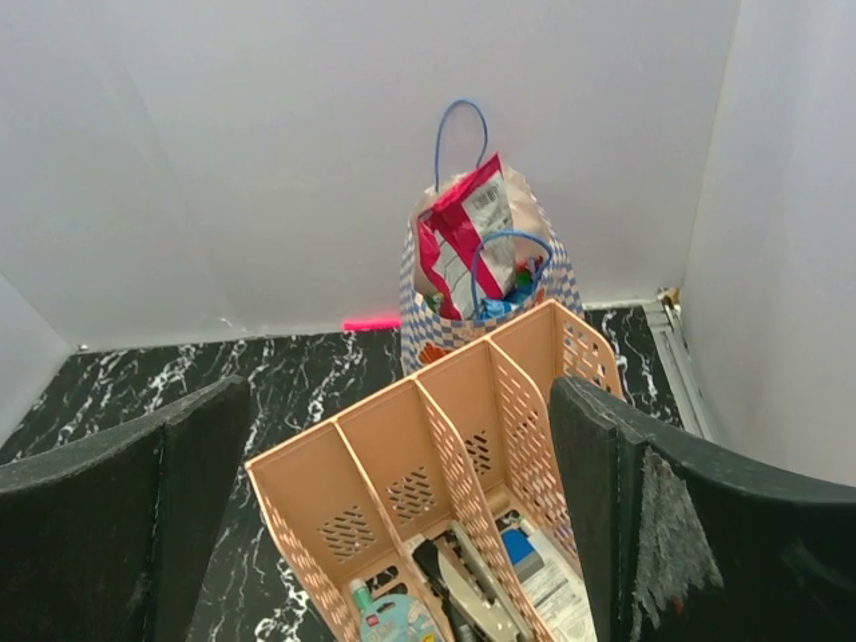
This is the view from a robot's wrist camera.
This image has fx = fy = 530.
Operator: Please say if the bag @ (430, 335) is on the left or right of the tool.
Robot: right
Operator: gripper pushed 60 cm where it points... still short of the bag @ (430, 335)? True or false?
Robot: False.
